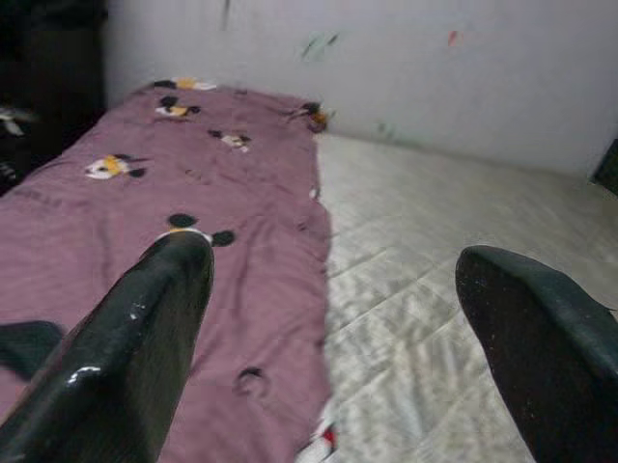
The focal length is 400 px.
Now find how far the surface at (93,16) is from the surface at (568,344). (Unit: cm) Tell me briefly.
The distance of the surface at (568,344) from the surface at (93,16) is about 130.1cm.
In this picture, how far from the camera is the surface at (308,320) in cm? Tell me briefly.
From the viewpoint of this photo, the surface at (308,320) is 58.6cm away.
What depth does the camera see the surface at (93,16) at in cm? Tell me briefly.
In this image, the depth of the surface at (93,16) is roughly 104.2cm.
